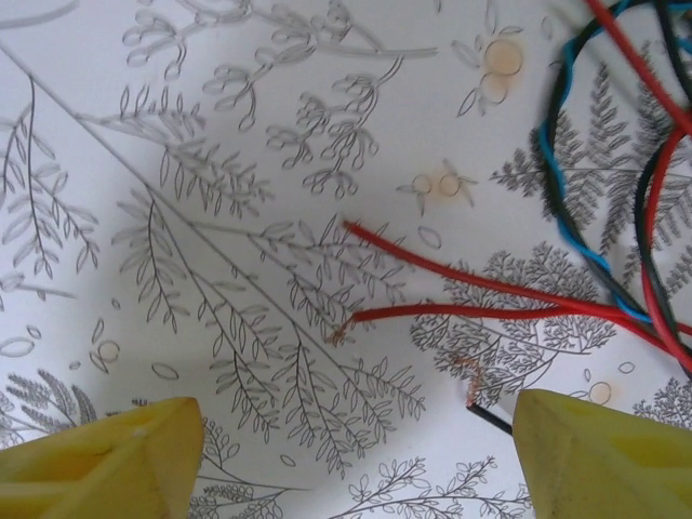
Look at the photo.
- lens-to-spot at (35, 95) distance: 11.0 centimeters
- measured depth of the spot at (444, 278): 13.6 centimeters
- camera depth of the spot at (23, 278): 11.4 centimeters
- the spot at (12, 240) depth value: 11.2 centimeters
